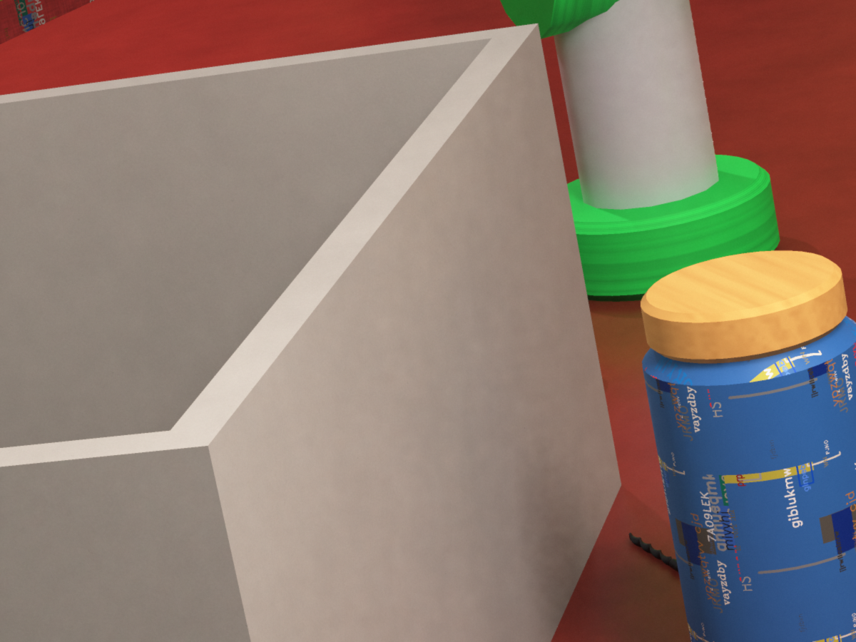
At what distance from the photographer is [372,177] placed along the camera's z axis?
1.153 meters

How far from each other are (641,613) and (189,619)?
31.3 cm

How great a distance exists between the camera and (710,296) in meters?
0.951

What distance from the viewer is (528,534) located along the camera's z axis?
1.048 meters

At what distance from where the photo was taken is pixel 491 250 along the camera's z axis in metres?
1.041

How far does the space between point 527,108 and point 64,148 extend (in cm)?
17.5

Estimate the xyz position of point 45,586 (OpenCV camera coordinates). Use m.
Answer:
(-0.091, 0.063, 0.790)

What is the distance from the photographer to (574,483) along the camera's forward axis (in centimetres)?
111.6

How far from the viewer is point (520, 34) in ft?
3.689

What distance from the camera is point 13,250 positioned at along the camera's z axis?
1193 mm

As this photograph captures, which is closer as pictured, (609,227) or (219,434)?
(219,434)

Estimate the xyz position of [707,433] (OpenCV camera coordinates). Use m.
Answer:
(0.079, 0.032, 0.945)

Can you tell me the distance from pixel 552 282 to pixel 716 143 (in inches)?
20.03

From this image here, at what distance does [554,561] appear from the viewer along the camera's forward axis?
1.078m

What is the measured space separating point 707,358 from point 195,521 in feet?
0.702

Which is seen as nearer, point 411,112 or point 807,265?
point 807,265

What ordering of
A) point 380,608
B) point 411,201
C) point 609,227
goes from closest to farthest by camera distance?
point 380,608, point 411,201, point 609,227

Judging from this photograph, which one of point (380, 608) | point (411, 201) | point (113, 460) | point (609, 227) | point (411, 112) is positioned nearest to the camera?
point (113, 460)

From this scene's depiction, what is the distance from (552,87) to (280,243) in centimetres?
63.3

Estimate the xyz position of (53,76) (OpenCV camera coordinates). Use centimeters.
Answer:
(-23.1, -15.1, 205.7)

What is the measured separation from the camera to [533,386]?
1.076 m

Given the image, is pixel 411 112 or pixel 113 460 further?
pixel 411 112

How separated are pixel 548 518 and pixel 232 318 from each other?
16.5 cm
